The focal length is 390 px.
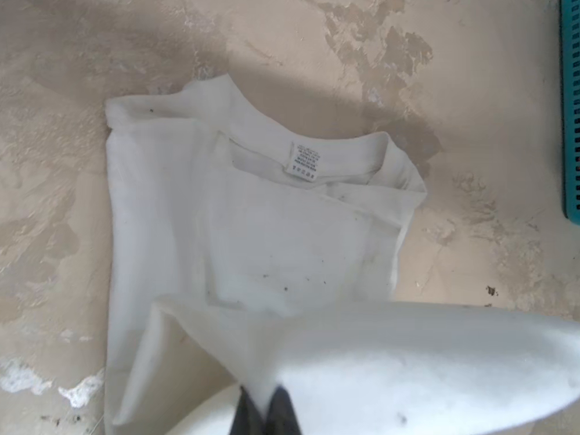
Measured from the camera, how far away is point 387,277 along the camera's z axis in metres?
0.354

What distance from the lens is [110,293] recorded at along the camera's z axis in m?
0.237

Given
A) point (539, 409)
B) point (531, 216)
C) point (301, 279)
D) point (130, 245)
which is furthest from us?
point (531, 216)

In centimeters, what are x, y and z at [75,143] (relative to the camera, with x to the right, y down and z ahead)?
(-12.9, -4.2, 22.2)

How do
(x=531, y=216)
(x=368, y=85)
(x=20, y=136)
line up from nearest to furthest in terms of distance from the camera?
(x=20, y=136), (x=368, y=85), (x=531, y=216)

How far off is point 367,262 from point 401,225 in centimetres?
4.9

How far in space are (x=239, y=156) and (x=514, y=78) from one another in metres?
0.351

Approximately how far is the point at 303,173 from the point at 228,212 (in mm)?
69

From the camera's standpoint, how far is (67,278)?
22.4cm

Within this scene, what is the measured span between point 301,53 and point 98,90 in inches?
6.05

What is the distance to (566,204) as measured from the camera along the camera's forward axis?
0.498 m

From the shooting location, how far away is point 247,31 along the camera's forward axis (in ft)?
0.904

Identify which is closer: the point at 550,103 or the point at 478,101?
the point at 478,101

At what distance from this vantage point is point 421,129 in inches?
14.64

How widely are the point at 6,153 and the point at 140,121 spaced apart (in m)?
0.075

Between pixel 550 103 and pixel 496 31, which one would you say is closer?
pixel 496 31

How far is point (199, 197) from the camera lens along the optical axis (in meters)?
0.263

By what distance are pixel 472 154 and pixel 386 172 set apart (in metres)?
0.123

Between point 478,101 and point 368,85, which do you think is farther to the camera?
point 478,101

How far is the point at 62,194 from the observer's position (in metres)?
0.220

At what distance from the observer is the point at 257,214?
28.5 cm

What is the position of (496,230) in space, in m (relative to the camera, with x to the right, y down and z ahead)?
(0.218, 0.010, 0.435)

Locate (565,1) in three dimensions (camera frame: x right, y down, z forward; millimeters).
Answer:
(335, -248, 481)
